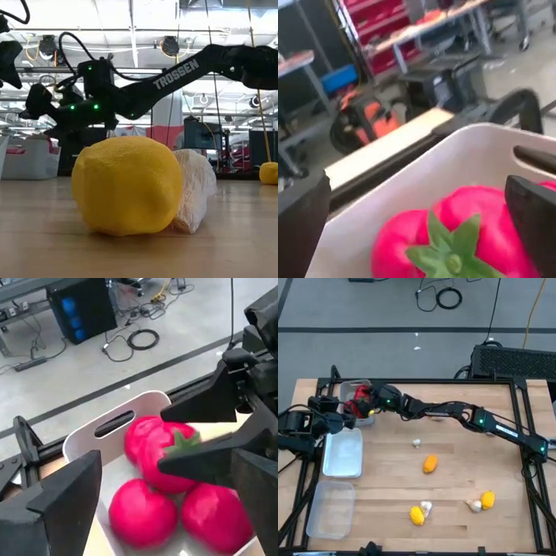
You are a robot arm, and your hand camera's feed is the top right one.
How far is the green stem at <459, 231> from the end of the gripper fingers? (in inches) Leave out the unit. 1.2
